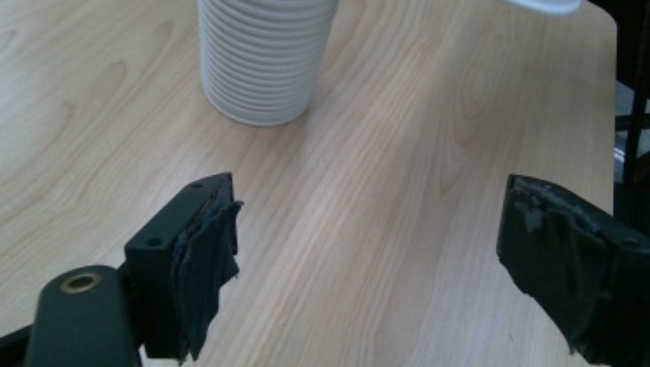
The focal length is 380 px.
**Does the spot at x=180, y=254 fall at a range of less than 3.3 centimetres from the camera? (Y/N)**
N.

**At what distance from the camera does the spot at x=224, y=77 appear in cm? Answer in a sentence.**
The estimated depth of the spot at x=224, y=77 from the camera is 21.4 centimetres.

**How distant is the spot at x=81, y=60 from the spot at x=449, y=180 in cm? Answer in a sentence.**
Going straight from the spot at x=449, y=180 to the spot at x=81, y=60 covers 24.9 centimetres.

